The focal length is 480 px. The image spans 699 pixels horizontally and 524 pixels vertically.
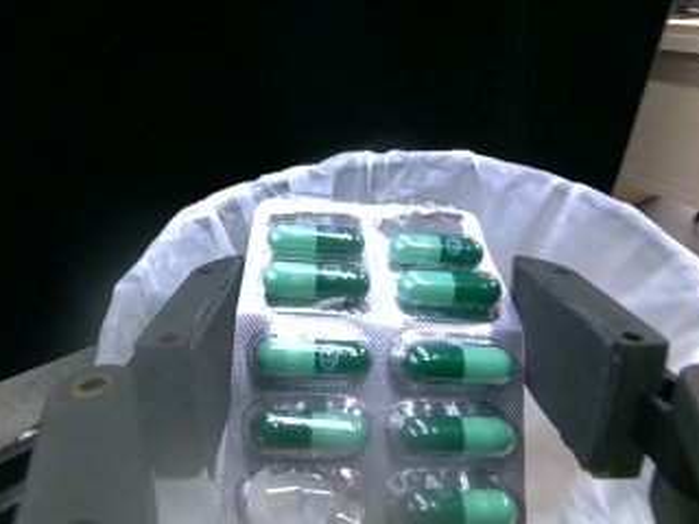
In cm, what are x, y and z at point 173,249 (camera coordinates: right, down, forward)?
(-8.6, -0.6, 23.0)

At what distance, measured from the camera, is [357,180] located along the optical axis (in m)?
0.295

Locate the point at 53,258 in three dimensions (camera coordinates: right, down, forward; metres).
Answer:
(-0.489, -0.005, 0.768)

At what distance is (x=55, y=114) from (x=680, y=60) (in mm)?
1666

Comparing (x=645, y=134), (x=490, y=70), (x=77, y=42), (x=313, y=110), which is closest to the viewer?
(x=77, y=42)

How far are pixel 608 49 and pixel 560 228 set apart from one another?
1132mm

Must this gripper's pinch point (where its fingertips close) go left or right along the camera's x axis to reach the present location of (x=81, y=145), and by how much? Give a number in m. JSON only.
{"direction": "left", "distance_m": 0.413}

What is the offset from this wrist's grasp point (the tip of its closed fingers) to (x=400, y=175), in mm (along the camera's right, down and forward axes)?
(25, -59, 180)

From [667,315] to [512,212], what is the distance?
104 millimetres

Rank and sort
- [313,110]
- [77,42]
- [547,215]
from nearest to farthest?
[547,215]
[77,42]
[313,110]

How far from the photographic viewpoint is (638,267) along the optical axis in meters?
0.200

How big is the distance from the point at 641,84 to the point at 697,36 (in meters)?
0.352

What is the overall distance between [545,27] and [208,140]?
30.51 inches

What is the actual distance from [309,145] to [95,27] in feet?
1.308

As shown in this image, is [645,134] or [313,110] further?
[645,134]

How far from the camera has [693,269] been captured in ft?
0.584

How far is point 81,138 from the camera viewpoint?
2.312ft

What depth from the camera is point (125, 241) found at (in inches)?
32.16

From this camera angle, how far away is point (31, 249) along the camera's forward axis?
74.4cm

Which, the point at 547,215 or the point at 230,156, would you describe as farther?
the point at 230,156

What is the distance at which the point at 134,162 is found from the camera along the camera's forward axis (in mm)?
763

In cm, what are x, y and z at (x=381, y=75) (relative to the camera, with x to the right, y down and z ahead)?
(6.2, -36.4, 92.5)

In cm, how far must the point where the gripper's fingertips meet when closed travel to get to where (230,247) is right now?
16.9

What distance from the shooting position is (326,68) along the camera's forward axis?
2.831 feet

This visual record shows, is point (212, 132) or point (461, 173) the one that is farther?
point (212, 132)

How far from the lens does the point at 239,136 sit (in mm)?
836
